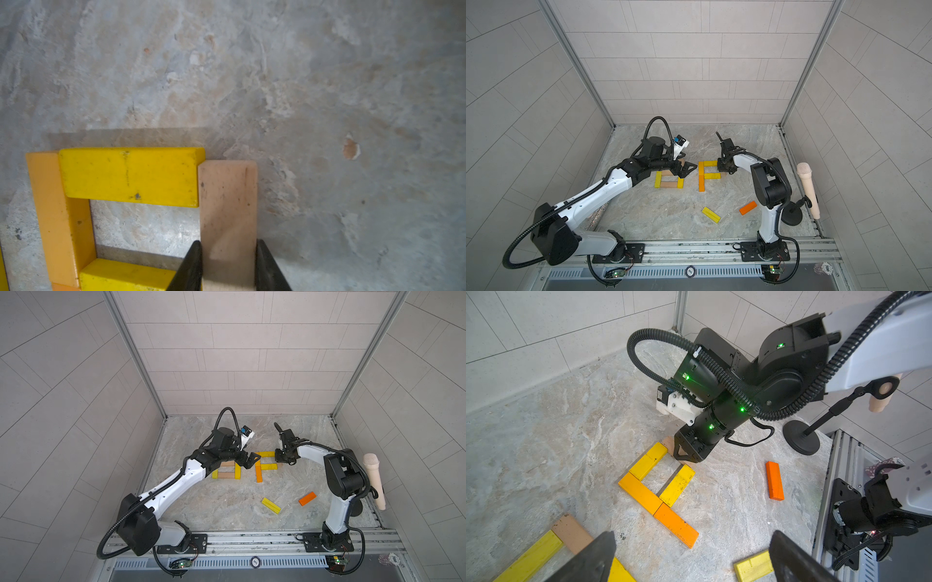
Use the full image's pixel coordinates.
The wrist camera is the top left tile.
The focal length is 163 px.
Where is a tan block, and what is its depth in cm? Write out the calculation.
Location: (227, 202)
Endpoints: (200, 225), (256, 225)
Apparent span = 256 − 200 = 56 px
Physical span ≈ 2.9 cm
Depth = focal length × physical span ÷ apparent span = 163 × 2.9 ÷ 56 = 8.4 cm
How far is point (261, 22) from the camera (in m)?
0.09
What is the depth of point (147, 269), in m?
0.12
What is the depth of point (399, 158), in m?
0.08
